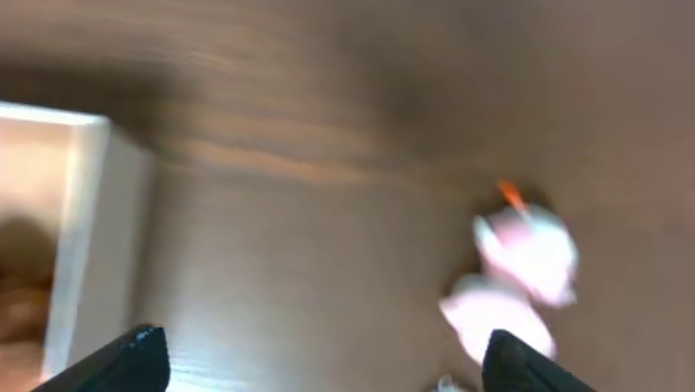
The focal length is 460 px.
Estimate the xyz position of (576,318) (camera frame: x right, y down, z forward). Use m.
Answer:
(0.168, 0.090, 0.345)

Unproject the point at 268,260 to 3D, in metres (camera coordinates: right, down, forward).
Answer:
(-0.056, 0.045, 0.318)

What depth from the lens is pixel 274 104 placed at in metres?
0.329

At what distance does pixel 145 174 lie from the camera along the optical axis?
297 mm

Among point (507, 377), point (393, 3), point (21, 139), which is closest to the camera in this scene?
point (507, 377)

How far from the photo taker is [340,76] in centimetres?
33.8

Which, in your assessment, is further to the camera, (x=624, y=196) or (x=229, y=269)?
(x=624, y=196)

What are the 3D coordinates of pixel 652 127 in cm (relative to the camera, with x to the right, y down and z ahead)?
(23.9, -5.4, 37.0)

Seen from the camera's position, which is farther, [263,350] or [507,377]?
[263,350]

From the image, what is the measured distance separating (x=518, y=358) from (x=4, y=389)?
0.238 metres

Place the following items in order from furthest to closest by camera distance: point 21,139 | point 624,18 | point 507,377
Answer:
point 624,18 > point 21,139 > point 507,377

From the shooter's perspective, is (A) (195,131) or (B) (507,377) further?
(A) (195,131)

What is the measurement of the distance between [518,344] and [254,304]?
0.827ft

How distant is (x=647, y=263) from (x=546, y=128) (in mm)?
128

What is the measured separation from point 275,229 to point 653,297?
28.8 centimetres

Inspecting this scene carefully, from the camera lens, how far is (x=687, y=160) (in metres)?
0.371

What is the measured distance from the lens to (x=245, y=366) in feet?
1.011

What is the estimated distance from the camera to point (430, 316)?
33.0 cm

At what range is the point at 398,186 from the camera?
33.6 centimetres

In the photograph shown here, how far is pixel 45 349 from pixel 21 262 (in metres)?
0.102

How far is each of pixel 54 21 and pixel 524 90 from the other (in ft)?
1.153

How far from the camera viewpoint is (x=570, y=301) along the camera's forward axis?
346 millimetres

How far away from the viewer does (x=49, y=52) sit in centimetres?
30.9
